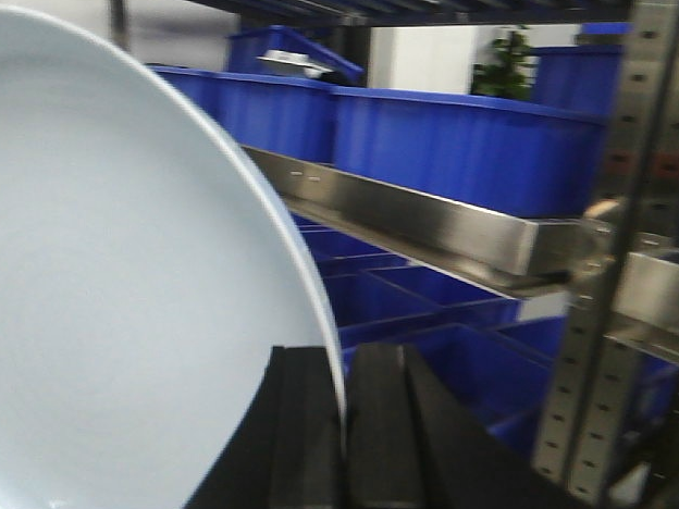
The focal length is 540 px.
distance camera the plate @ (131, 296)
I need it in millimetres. 154 millimetres
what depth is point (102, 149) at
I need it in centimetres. 14.6 centimetres
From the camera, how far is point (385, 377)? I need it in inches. 4.1 inches
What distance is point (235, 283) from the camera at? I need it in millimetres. 143 millimetres
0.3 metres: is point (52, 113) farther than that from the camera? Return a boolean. false
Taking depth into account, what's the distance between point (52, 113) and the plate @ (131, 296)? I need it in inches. 2.0 inches
